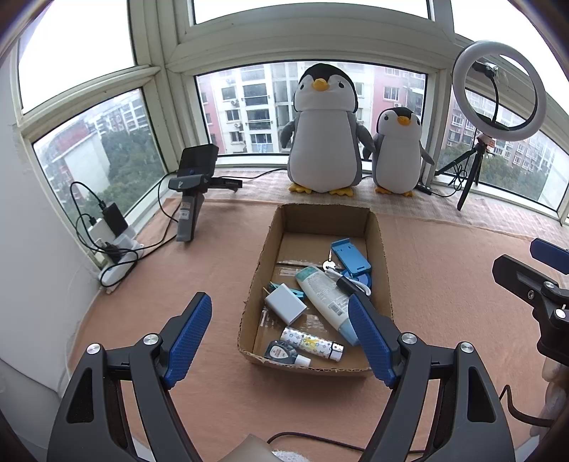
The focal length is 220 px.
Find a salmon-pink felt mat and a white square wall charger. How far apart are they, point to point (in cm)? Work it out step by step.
Salmon-pink felt mat: pixel (444, 256), depth ≈ 34.0 cm
White square wall charger: pixel (285, 303), depth ≈ 27.8 cm
Difference across the image ≈ 32.5 cm
Depth difference = 34.0 - 27.8 = 6.2 cm
Distance = sqrt(difference across the image^2 + depth difference^2) = sqrt(32.5^2 + 6.2^2) = 33.1 cm
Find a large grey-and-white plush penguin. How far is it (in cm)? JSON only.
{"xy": [323, 135], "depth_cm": 38.9}
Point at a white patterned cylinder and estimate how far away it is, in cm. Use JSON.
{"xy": [312, 342], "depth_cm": 24.5}
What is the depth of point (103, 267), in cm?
33.4
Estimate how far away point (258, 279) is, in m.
0.284
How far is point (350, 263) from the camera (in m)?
0.323
